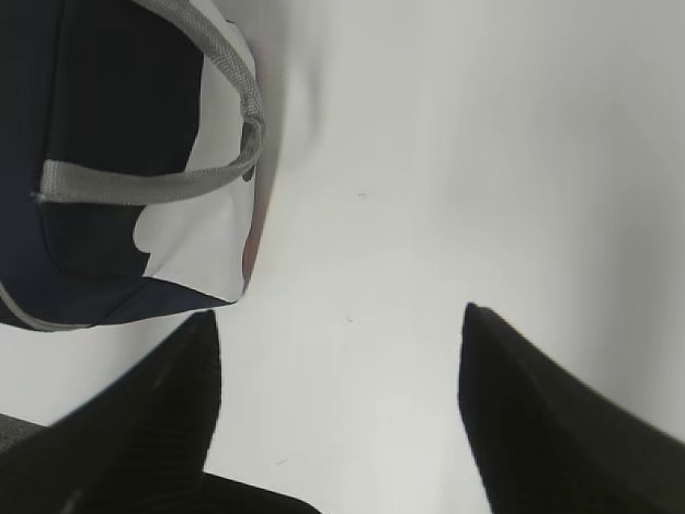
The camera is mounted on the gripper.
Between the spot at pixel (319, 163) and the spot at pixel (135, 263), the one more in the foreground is the spot at pixel (135, 263).
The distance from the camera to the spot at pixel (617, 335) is 36.7 cm.
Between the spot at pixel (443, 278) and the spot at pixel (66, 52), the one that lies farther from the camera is the spot at pixel (443, 278).
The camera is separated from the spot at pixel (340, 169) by 42.6 cm.
